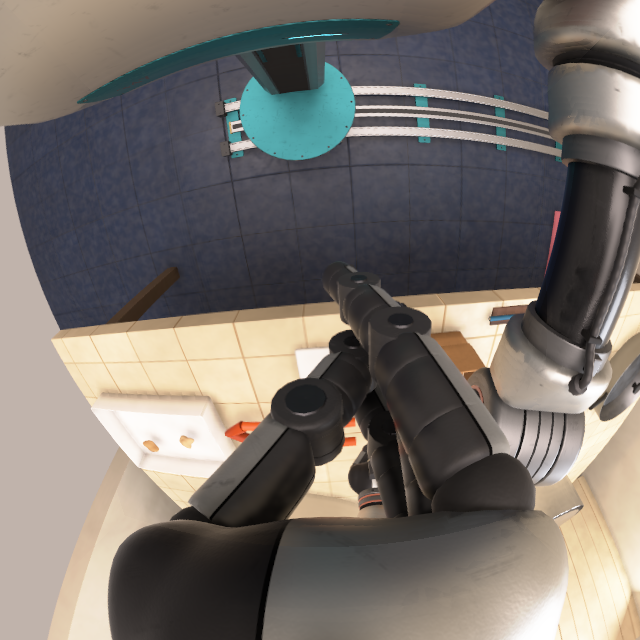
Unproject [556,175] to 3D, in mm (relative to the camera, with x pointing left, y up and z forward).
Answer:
(-1355, 828, 1116)

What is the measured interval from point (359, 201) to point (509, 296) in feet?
2.90

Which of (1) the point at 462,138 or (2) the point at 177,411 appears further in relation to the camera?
(1) the point at 462,138

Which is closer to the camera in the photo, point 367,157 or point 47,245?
point 367,157

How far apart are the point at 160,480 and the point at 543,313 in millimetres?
1516

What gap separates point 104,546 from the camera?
2.824 feet

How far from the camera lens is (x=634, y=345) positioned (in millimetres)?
627

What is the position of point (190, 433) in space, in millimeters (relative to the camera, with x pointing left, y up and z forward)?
(434, -380, 852)

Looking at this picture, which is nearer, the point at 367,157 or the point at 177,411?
the point at 177,411

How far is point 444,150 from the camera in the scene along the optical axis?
3.708 ft

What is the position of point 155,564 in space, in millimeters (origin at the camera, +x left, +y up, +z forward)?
(25, -37, 27)

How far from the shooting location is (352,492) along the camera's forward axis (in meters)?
1.05

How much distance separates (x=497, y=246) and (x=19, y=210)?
3.18 meters

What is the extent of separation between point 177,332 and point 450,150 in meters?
1.38

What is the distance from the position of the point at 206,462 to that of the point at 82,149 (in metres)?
1.77

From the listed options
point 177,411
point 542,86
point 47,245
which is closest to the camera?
point 177,411

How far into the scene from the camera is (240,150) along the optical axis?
111.9 cm

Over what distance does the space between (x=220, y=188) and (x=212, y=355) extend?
93.9 centimetres

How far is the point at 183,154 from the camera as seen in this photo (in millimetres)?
1140

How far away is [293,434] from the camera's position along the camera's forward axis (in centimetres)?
7.3

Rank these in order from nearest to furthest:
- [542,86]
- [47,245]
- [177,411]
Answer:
[177,411], [542,86], [47,245]

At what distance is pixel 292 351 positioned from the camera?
26.41 inches

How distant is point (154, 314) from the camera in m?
1.60
